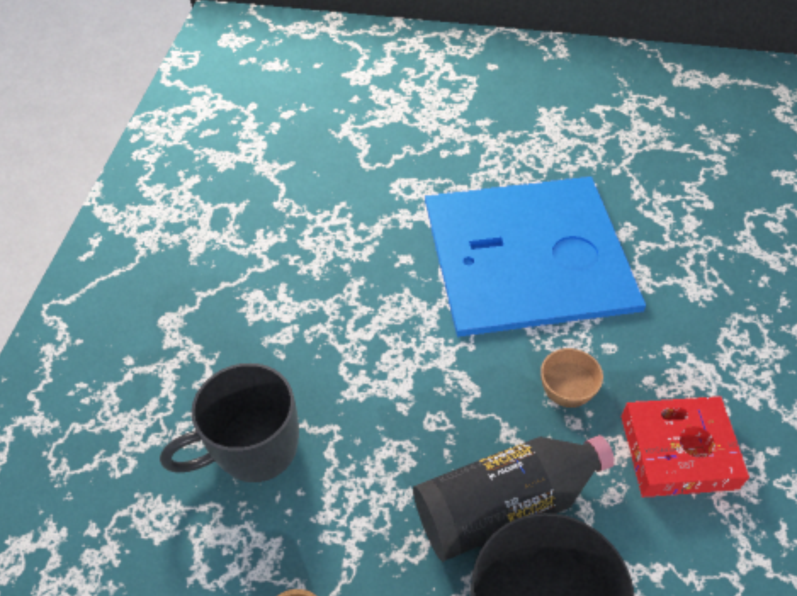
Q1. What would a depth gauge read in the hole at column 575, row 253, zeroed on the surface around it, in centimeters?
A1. 0.4cm

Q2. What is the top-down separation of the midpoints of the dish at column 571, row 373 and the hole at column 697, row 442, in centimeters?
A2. 13.1cm

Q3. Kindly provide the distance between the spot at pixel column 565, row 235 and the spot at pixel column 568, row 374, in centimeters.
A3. 18.4cm

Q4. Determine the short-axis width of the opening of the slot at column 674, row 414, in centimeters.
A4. 1.3cm

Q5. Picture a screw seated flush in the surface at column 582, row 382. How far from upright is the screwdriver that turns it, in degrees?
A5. 1 deg

